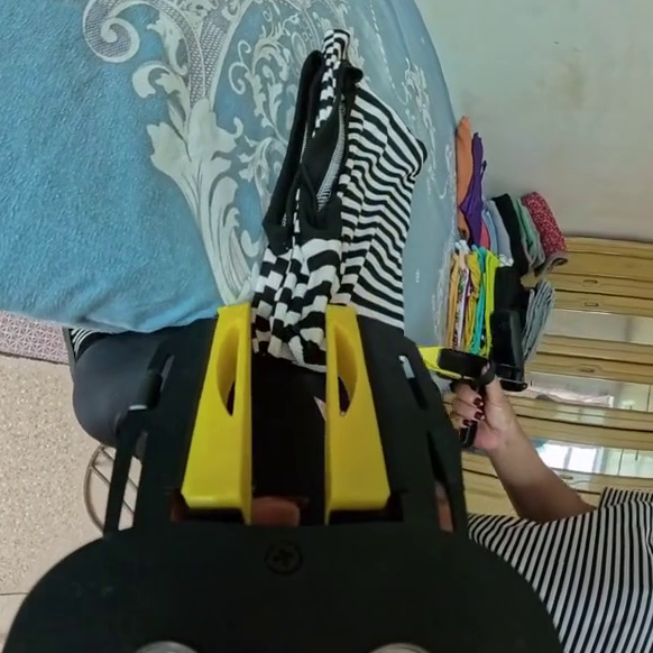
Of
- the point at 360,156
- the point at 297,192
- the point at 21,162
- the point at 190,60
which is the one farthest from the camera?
the point at 360,156

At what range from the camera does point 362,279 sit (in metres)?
0.60

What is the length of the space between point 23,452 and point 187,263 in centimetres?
125.6

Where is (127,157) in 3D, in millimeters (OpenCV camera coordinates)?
(-170, -149, 213)

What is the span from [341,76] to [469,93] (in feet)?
6.66

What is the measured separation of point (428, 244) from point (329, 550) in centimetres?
130.0

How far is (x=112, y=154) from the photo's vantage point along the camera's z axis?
0.20 meters

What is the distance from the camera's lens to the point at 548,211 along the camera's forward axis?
2451 mm

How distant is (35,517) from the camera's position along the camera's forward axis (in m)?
0.79

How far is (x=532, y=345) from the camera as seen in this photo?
2236 mm

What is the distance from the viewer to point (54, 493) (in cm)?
88.0

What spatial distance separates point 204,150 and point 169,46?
13.2 cm

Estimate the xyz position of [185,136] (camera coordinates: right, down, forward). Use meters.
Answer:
(-0.141, -0.198, 0.267)

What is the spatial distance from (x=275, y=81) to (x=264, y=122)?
8.7cm

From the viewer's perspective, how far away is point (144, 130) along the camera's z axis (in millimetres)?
222

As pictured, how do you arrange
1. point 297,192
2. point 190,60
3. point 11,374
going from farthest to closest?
1. point 11,374
2. point 297,192
3. point 190,60

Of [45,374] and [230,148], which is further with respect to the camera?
[45,374]

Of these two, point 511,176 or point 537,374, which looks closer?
point 511,176

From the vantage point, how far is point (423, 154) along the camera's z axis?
803mm

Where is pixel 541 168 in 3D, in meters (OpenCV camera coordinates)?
(1.969, -1.358, 2.253)

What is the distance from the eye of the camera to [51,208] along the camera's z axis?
0.17m

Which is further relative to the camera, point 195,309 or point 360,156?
point 360,156

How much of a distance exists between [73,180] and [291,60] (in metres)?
0.42
